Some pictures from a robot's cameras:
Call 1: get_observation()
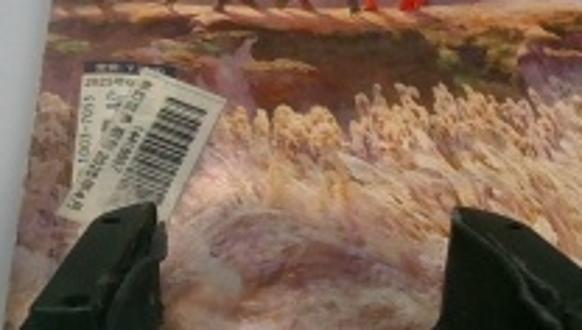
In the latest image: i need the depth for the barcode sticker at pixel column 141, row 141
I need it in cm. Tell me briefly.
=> 12 cm or so.
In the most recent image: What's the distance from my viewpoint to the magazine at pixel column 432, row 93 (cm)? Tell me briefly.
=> I'd estimate 15 cm.
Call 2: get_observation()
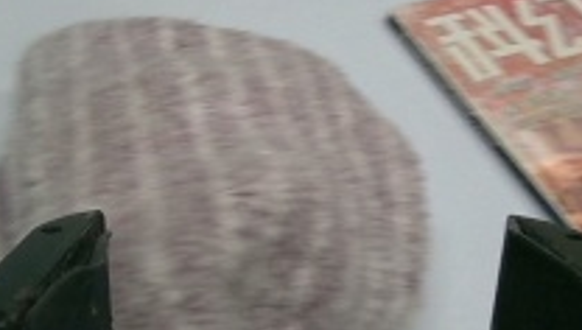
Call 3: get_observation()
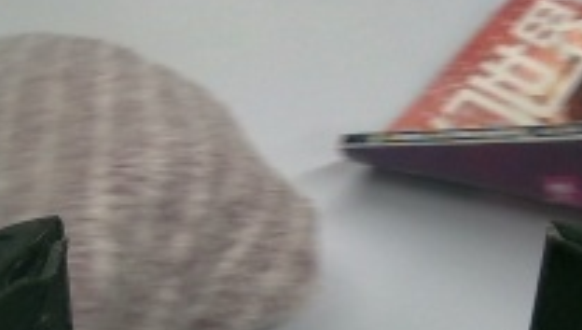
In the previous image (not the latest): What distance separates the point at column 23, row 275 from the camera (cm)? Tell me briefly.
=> That's 7 cm.
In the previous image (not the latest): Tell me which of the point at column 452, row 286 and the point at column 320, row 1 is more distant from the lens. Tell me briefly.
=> Farther: the point at column 320, row 1
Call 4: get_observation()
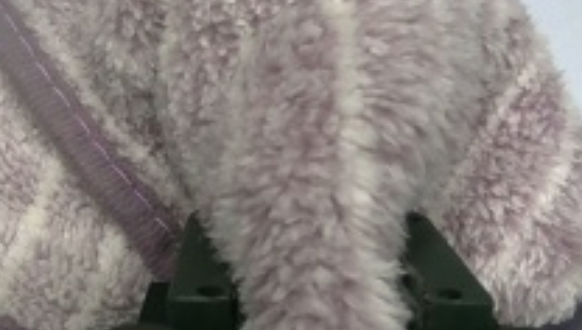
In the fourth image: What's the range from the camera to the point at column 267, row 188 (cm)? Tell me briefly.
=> About 8 cm.
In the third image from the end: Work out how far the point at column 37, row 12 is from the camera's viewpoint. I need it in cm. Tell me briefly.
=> The depth is 26 cm.
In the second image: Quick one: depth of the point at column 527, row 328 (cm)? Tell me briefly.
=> Roughly 9 cm.
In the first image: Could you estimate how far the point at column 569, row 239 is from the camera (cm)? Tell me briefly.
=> Maybe 14 cm.
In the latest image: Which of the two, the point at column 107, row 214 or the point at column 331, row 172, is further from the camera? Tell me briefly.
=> The point at column 107, row 214, I'd say.
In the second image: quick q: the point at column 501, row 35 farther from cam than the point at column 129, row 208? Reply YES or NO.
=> YES
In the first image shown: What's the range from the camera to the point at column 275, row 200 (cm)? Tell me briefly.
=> Estimated at 12 cm.
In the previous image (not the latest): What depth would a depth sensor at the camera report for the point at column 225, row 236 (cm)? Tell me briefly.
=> Maybe 17 cm.
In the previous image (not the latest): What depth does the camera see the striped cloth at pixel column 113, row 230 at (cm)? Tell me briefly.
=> 14 cm, roughly.
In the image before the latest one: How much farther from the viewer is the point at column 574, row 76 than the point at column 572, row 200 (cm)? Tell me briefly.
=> Depth difference is 7 cm.
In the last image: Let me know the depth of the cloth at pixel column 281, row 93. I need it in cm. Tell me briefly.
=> 9 cm, roughly.
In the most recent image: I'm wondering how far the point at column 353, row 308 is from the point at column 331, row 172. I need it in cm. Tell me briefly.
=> I'd say 2 cm.
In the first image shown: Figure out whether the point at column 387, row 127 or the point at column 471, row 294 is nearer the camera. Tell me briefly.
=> It looks like the point at column 471, row 294 is nearer.
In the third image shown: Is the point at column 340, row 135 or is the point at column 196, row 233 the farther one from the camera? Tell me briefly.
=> The point at column 340, row 135.
